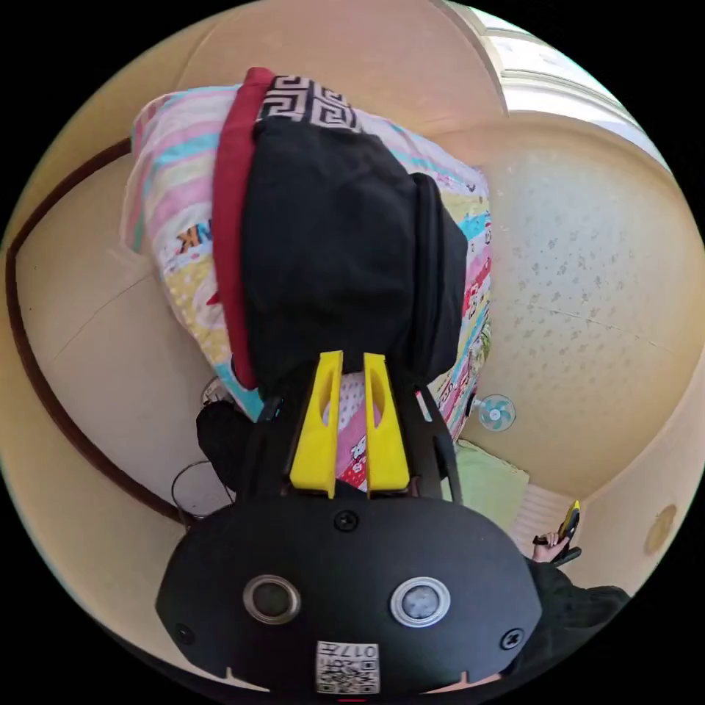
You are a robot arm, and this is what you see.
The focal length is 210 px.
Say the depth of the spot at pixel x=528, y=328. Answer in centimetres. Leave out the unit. 120.6
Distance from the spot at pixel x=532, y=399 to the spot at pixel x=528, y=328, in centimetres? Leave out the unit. 66.2
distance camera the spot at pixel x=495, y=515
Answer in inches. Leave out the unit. 62.0
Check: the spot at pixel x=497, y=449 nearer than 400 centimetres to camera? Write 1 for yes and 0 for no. 1
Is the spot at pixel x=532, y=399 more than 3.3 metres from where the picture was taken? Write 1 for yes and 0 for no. 0
